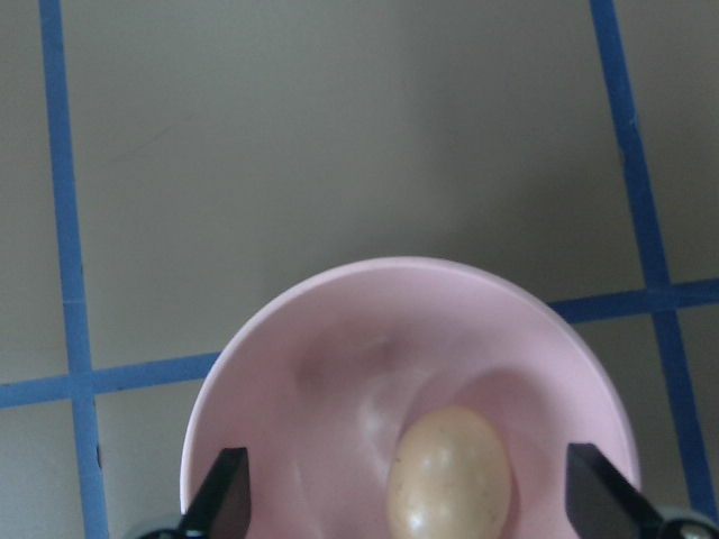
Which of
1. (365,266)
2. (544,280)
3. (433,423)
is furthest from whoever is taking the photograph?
(544,280)

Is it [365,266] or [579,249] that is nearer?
[365,266]

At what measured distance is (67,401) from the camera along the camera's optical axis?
21.5 cm

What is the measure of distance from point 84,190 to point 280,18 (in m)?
0.11

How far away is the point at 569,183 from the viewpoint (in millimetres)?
212

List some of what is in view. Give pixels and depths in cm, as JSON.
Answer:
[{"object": "bowl", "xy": [338, 338], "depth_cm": 19.0}, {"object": "egg", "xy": [449, 477], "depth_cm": 17.8}]

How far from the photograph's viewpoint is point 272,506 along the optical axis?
185 mm

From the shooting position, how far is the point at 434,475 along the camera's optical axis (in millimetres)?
179

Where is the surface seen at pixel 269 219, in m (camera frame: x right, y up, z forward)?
(-0.040, 0.020, 0.217)

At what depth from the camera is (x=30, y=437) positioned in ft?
0.71

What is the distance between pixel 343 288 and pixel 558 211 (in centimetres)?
10.3

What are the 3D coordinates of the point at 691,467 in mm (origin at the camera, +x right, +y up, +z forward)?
(128, -78, 202)

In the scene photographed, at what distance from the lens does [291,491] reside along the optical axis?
19.2cm

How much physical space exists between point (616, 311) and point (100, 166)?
22.2 cm

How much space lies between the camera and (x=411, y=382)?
20.1 centimetres

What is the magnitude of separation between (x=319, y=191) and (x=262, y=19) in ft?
0.26

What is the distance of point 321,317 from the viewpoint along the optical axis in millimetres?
176
